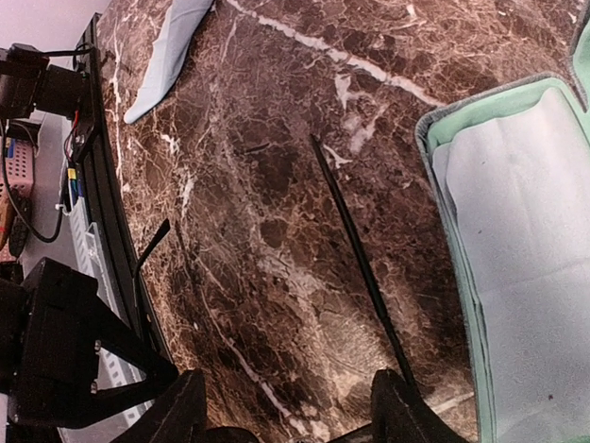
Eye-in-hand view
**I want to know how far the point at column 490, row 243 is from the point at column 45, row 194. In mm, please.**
585 mm

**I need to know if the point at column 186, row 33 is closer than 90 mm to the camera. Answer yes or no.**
No

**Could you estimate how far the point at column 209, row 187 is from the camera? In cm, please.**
20.0 cm from the camera.

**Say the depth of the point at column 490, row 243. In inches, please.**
Close to 4.3 in.

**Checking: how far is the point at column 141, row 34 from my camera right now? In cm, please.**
The point at column 141, row 34 sits about 28.5 cm away.

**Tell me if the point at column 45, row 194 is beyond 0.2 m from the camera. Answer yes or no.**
Yes

